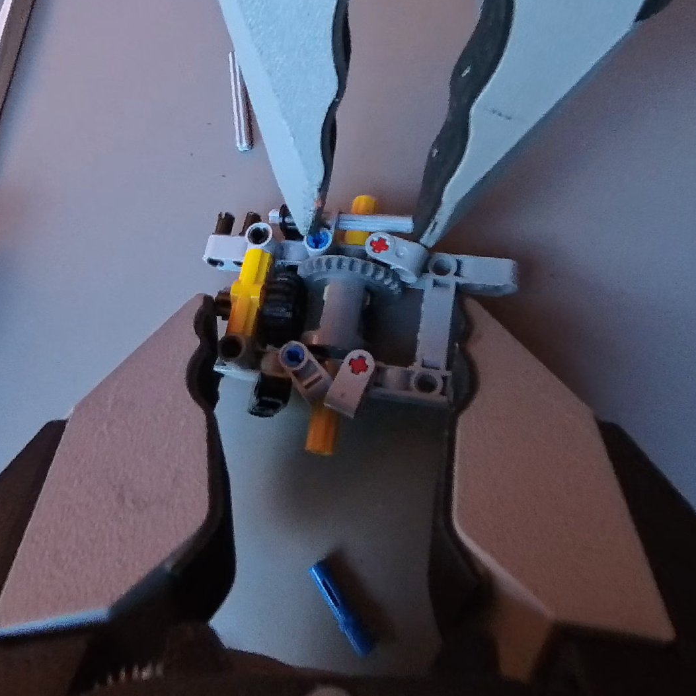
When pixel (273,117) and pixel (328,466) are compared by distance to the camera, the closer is pixel (273,117).
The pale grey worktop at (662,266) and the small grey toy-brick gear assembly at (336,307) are 9.2 centimetres apart.
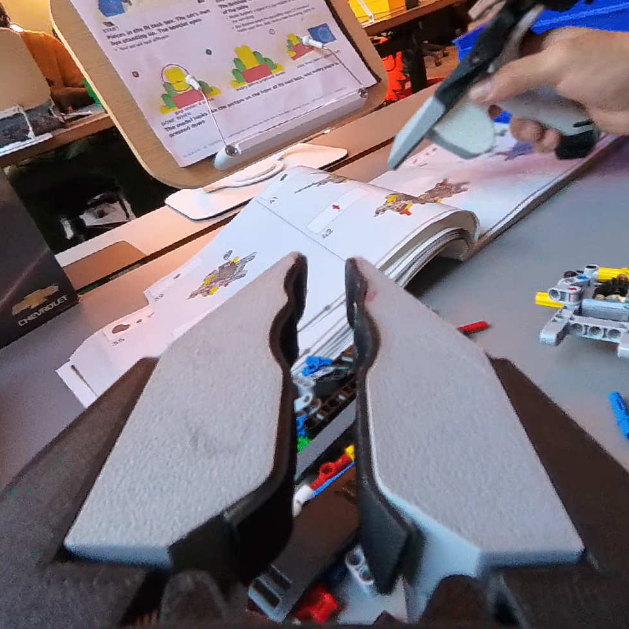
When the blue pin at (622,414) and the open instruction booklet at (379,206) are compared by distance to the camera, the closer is the blue pin.
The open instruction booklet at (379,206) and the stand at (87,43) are 34.0 centimetres apart.
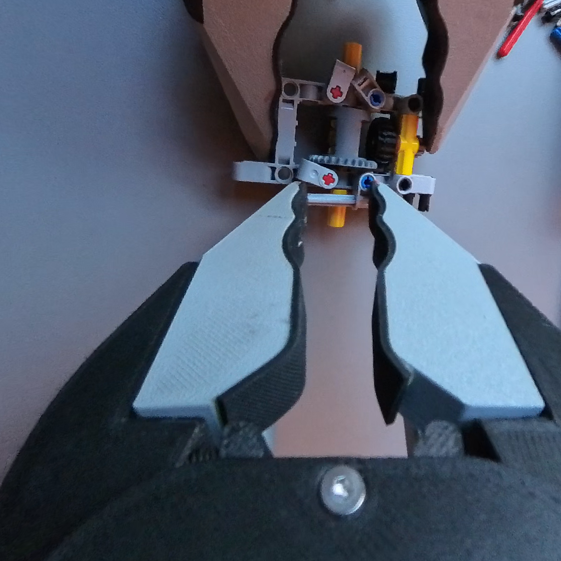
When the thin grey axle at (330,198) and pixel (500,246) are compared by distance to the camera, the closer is the thin grey axle at (330,198).
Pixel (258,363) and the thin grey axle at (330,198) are 9.1 centimetres apart.
